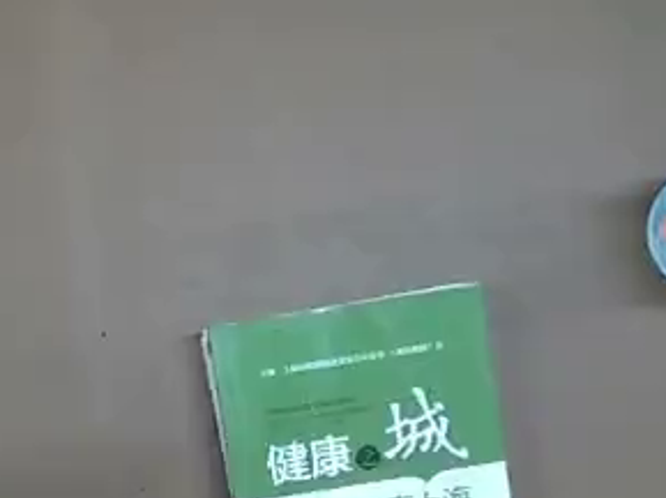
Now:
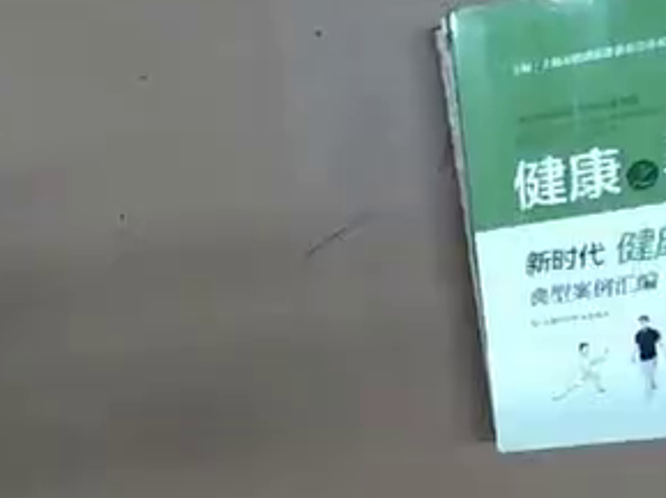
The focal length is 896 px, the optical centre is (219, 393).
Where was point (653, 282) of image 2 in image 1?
out of view
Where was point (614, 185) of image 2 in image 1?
[347, 465]
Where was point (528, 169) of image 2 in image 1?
[278, 452]
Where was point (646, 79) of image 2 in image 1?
[363, 383]
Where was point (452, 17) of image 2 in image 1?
[210, 329]
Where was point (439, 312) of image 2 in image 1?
out of view
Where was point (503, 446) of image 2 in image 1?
out of view
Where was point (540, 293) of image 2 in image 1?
out of view
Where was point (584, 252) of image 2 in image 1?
out of view
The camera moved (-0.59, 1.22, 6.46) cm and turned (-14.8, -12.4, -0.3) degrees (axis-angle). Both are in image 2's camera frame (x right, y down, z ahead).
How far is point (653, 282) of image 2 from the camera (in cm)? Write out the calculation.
Same point in image 1: out of view, so can't triangulate
Depth by eye ~ 46.7 cm
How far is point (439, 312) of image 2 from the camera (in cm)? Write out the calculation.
Same point in image 1: out of view, so can't triangulate
Depth by eye ~ 53.1 cm
